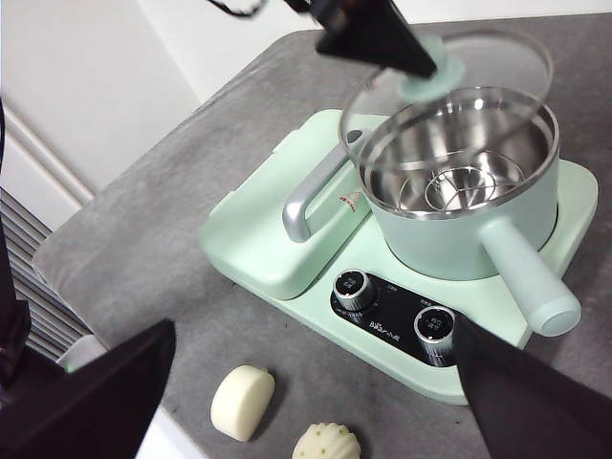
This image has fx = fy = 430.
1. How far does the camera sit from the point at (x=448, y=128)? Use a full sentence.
Measured from the camera, the point at (x=448, y=128) is 35.2 cm away.
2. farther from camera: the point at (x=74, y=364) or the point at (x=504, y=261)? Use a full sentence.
As for the point at (x=74, y=364) and the point at (x=504, y=261), the farther away is the point at (x=74, y=364).
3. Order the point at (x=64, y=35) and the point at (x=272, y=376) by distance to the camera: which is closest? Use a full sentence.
Weighing the point at (x=64, y=35) against the point at (x=272, y=376) for camera distance, the nearer is the point at (x=272, y=376).
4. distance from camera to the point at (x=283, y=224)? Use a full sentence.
In this image, the depth of the point at (x=283, y=224) is roughly 44.5 cm.
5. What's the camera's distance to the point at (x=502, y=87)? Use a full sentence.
Measured from the camera, the point at (x=502, y=87) is 32.5 cm away.
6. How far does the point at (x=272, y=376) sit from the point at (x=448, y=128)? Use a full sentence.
The straight-line distance between the point at (x=448, y=128) and the point at (x=272, y=376) is 28.2 cm.
